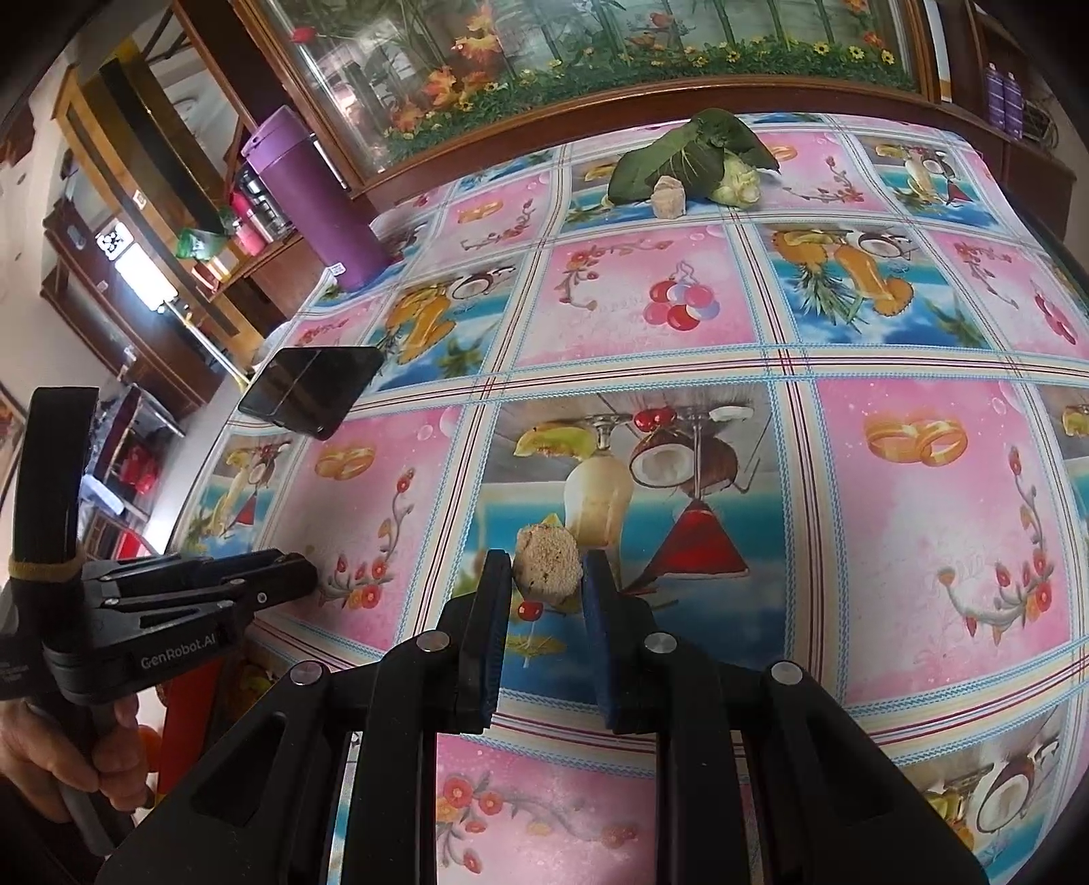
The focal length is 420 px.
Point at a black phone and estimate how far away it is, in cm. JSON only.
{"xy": [307, 389], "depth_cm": 27.9}
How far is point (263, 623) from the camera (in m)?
0.185
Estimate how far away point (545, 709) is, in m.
0.121
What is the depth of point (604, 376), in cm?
19.2
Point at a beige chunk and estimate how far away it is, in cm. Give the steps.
Location: (546, 551)
Endpoints: (547, 525), (547, 602)
Size in pixels = 602 − 525 = 77 px
Real size ≈ 2.4 cm
Distance = focal length × real size / size in pixels = 420 × 2.4 / 77 = 13.1 cm
